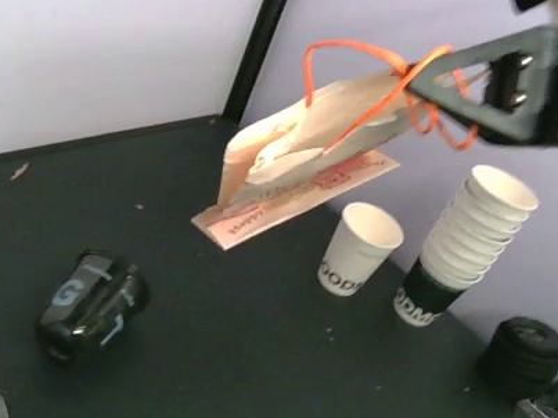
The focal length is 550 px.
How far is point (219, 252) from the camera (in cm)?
74.3
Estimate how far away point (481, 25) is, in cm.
73.4
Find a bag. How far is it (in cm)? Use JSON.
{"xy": [301, 162], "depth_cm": 36.7}
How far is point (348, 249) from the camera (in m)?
0.715
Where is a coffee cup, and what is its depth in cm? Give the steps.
Pixel: (356, 249)
Opposite edges: (320, 282), (385, 212)
Size in pixels = sqrt((385 - 320)^2 + (282 - 212)^2) = 96 px
True size ≈ 13.2 cm
Distance from the camera = focal length * true size / size in pixels = 550 * 13.2 / 96 = 75.6 cm
